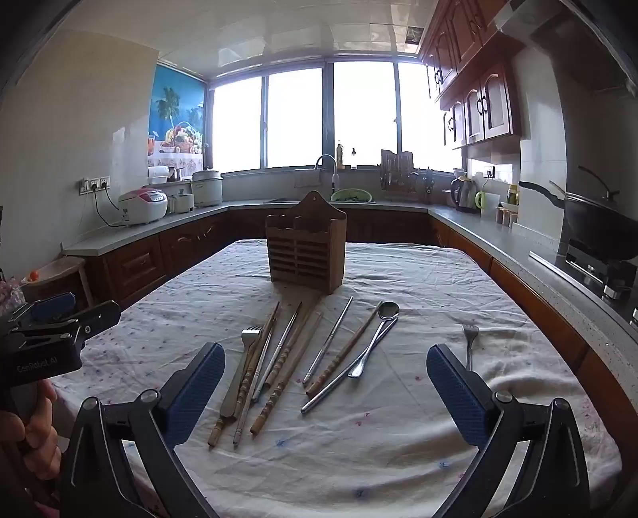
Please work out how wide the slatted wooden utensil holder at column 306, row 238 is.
15.7 cm

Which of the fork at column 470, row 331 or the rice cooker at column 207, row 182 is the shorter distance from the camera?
the fork

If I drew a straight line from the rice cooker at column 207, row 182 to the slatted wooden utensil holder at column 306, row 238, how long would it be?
168.4 cm

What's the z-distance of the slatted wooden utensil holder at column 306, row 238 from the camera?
44.4 cm

